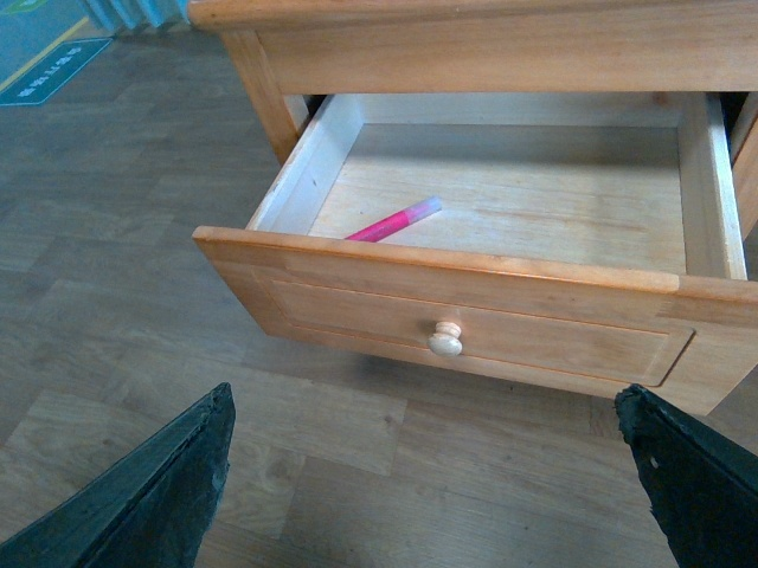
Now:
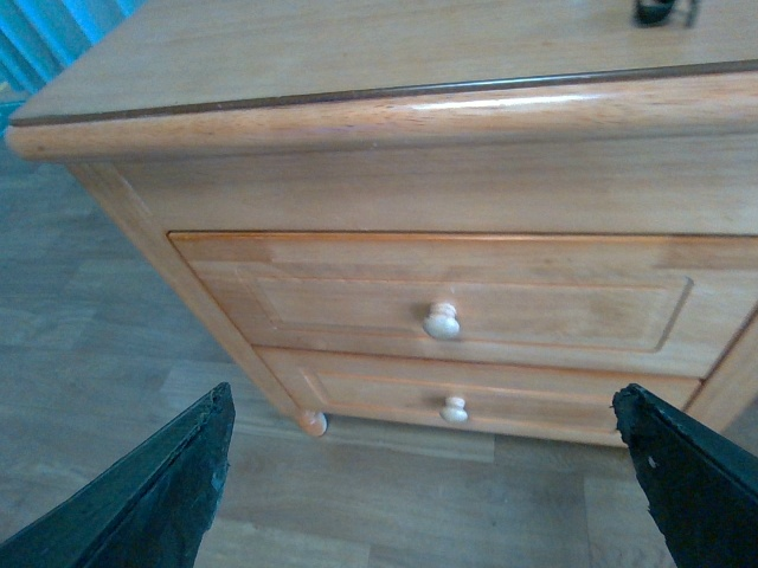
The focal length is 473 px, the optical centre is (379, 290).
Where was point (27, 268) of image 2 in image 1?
[114, 179]
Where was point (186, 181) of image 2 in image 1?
[310, 49]
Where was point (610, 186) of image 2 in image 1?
[621, 48]
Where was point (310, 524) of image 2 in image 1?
[358, 383]
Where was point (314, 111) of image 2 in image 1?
out of view
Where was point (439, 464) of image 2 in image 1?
hidden
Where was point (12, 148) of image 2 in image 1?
[191, 15]
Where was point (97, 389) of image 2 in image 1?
[178, 277]
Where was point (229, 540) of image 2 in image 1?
[290, 391]
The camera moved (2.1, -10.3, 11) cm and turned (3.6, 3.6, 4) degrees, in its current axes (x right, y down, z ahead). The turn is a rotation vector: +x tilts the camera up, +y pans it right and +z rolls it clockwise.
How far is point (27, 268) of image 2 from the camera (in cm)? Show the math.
Match in image 1: (114, 179)
Lens distortion: small
Corrected for the turn = (114, 179) rotated by (-3.6, -3.6, -4) degrees = (71, 226)
Parallax in x = 71 - 27 = 44 px
Pixels from centre = 71 - 379 = -308 px
Depth = (focal length · move right - pixels from centre · move ahead) / parallax = (473 · 2.1 - (-308) · 11) / 44 = (993.3 - (-3388)) / 44 = 4381.3 / 44 = 99.6 cm
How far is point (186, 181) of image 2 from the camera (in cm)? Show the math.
Match in image 1: (310, 49)
Lens distortion: small
Corrected for the turn = (310, 49) rotated by (-3.6, -3.6, -4) degrees = (266, 89)
Parallax in y = 89 - 181 = -92 px
Pixels from centre = 89 - 290 = -201 px
Depth = (focal length · move down - pixels from centre · move ahead) / parallax = (473 · (-10.3) - (-201) · 11) / (-92) = (-4871.9 - (-2211)) / (-92) = -2660.9 / (-92) = 28.9 cm
